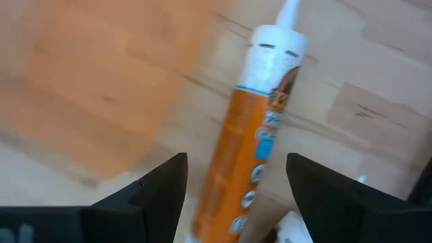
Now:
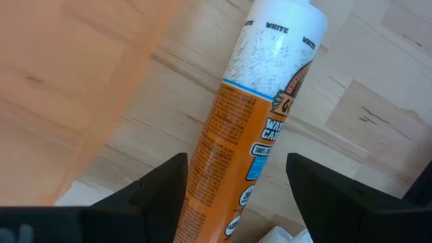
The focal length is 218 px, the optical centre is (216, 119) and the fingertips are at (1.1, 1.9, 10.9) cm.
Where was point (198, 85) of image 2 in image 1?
[220, 95]
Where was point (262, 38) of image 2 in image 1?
[258, 53]
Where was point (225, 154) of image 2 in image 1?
[237, 138]
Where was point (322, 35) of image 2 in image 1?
[303, 48]
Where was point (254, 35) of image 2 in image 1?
[252, 52]
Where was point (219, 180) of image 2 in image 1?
[235, 159]
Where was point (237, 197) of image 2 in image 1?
[249, 173]
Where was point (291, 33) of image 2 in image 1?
[277, 48]
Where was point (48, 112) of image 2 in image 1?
[114, 120]
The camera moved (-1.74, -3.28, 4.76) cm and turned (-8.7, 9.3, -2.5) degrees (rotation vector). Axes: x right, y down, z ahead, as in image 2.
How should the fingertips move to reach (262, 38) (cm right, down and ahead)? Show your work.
In image 1: (258, 53)
Lens distortion: small
Without the rotation = (258, 53) rotated by (8.7, -9.3, 2.5) degrees = (227, 18)
Disparity in x = 227 - 262 = -35 px
Pixels from centre = 227 - 216 = 11 px
Depth = (focal length * move right - pixels from centre * move ahead) / disparity = (218 * (-1.74) - 11 * 4.76) / (-35) = (-379.32 - 52.36) / (-35) = -431.68 / (-35) = 12.3 cm
Right of the camera = (x - centre x) * depth / focal length = (262 - 216) * 12.3 / 218 = 2.6 cm
Down from the camera = (y - centre y) * depth / focal length = (38 - 119) * 12.3 / 218 = -4.6 cm
From the fingertips = (right, down, depth) - fingertips = (2.6, -4.6, 12.3) - (1.1, 1.9, 10.9) = (1.5, -6.5, 1.4) cm
Would closing now pinch that exact spot? no
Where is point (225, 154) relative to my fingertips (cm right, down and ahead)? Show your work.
In image 1: (237, 138)
Lens distortion: small
Without the rotation = (237, 138) rotated by (8.7, -9.3, 2.5) degrees = (201, 105)
Disparity in y = 105 - 154 = -49 px
Pixels from centre = 105 - 119 = -14 px
Depth = (focal length * move down - pixels from centre * move ahead) / disparity = (218 * (-3.28) - (-14) * 4.76) / (-49) = (-715.04 - (-66.64)) / (-49) = -648.4 / (-49) = 13.2 cm
Right of the camera = (x - centre x) * depth / focal length = (225 - 216) * 13.2 / 218 = 0.5 cm
Down from the camera = (y - centre y) * depth / focal length = (154 - 119) * 13.2 / 218 = 2.1 cm
From the fingertips = (right, down, depth) - fingertips = (0.5, 2.1, 13.2) - (1.1, 1.9, 10.9) = (-0.6, 0.2, 2.3) cm
Would closing now pinch that exact spot? no
